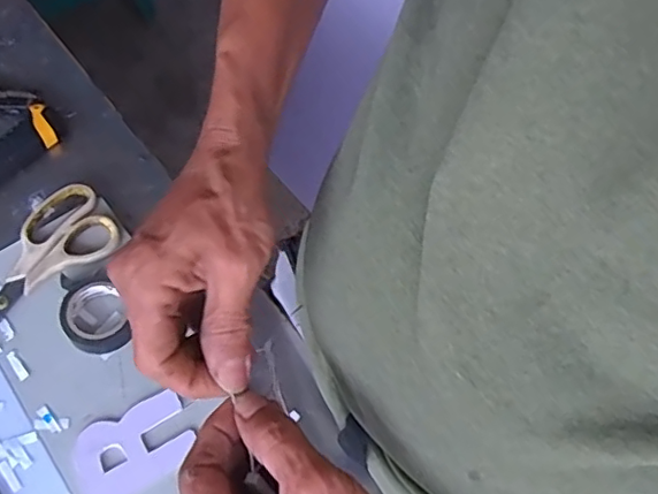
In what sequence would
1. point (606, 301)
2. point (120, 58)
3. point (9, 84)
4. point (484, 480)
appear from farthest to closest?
point (120, 58)
point (9, 84)
point (484, 480)
point (606, 301)

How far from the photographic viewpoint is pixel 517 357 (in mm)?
263

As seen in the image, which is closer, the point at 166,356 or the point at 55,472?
the point at 166,356

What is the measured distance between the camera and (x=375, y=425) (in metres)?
0.328

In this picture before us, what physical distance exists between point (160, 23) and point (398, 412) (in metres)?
1.554

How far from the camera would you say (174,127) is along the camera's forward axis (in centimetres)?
149.3

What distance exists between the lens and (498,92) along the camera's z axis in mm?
220

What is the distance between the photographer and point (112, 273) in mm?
310

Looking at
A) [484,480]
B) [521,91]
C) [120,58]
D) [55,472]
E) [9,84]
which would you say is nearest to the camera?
[521,91]

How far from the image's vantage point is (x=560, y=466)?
265 mm

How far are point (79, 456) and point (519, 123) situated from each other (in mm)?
382

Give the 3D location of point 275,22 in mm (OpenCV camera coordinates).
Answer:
(-30, -125, 356)

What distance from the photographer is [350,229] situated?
312mm

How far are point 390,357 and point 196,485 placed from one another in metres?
0.104

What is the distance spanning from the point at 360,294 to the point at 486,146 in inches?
4.00

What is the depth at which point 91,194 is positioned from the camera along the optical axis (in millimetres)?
548

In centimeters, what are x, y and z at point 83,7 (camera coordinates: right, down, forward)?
(-57.3, -55.8, 145.3)

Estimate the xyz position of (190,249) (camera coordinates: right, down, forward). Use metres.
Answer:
(-0.066, 0.001, 0.302)

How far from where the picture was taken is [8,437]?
18.02 inches

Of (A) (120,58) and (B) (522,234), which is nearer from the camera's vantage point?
(B) (522,234)

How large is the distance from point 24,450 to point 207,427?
222 mm

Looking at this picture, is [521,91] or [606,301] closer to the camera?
[521,91]

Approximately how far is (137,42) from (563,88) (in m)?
1.552
